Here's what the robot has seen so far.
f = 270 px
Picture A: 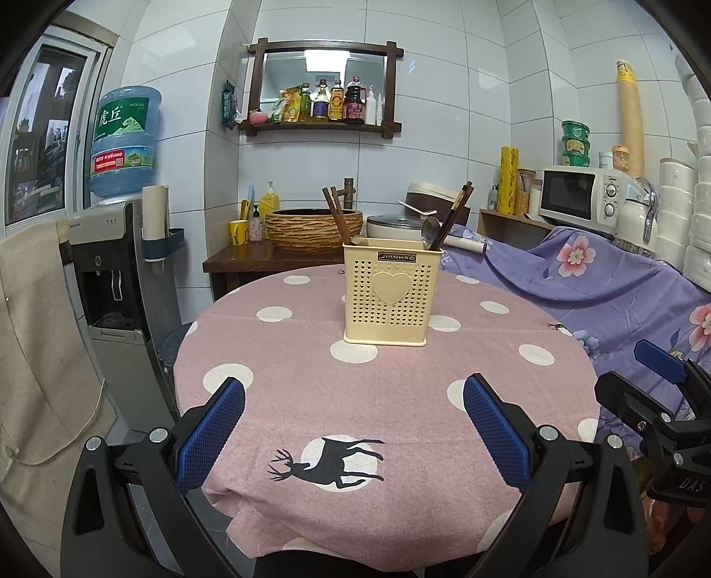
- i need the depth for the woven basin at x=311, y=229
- 902 mm
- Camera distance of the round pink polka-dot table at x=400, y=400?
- 313 mm
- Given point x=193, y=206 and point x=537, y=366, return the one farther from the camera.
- point x=193, y=206
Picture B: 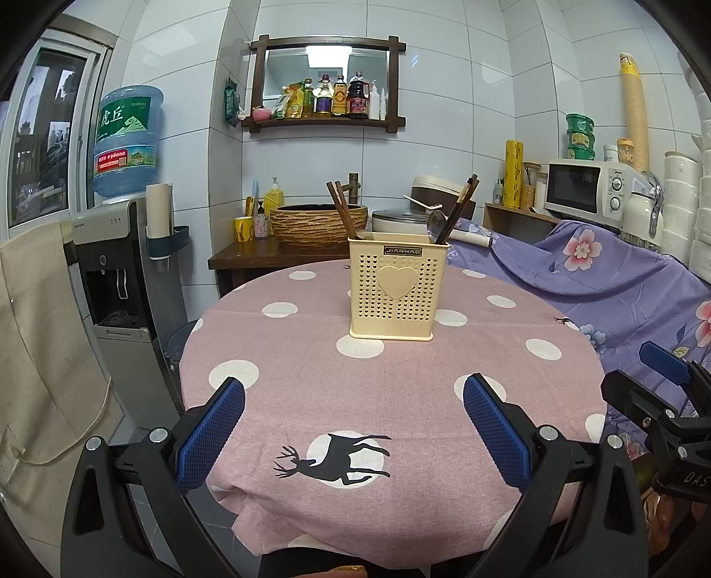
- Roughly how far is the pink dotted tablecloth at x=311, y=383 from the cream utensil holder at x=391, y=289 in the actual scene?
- 173 mm
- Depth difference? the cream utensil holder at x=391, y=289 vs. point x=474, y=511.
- 231 mm
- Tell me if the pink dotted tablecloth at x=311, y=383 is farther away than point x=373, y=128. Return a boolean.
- false
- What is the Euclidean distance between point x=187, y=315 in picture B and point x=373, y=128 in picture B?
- 1222 mm
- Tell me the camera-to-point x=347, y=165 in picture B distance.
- 1221 mm
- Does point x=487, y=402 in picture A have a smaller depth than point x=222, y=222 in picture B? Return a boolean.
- true
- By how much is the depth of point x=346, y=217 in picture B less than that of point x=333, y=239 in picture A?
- 579 mm
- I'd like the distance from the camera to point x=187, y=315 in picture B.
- 1005 mm
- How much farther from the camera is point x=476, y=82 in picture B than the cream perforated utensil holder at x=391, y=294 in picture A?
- 659 mm
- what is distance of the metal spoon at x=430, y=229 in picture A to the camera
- 400 mm
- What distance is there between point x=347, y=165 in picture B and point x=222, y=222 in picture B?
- 651 mm
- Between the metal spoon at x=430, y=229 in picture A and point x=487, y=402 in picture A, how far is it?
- 354 mm
